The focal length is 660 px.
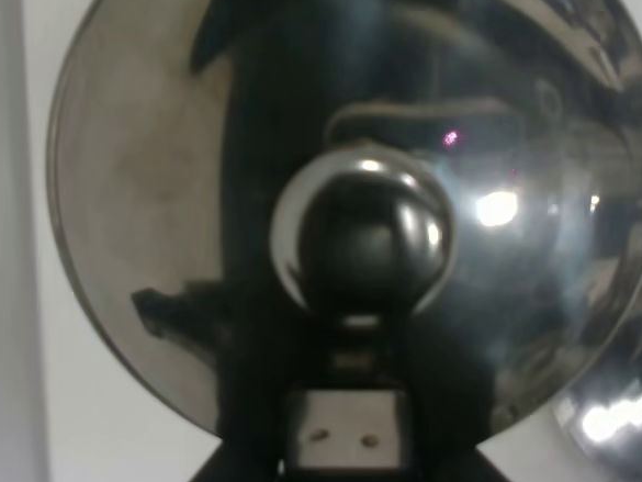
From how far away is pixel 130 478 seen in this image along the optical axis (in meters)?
0.40

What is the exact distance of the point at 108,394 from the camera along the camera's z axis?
0.39 m

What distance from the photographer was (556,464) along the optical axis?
0.28 meters

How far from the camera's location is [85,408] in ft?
1.30

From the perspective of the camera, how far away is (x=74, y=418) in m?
0.40

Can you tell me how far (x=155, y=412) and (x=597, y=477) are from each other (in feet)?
0.75

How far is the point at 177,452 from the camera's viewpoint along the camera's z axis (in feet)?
1.24

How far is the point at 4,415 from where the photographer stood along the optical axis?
41.7 cm

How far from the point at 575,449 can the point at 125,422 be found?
9.69 inches

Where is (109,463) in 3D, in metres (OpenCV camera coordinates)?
(-0.127, 0.134, 0.404)

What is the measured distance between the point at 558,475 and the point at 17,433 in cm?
32.0

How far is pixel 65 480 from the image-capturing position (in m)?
0.42

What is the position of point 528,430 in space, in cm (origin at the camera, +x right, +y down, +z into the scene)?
(8.7, 7.9, 28.0)

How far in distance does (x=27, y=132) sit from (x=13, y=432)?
0.633 feet

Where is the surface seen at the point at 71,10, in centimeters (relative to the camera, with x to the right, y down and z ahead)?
(-11.7, -10.8, 31.6)

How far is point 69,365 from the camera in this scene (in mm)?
388
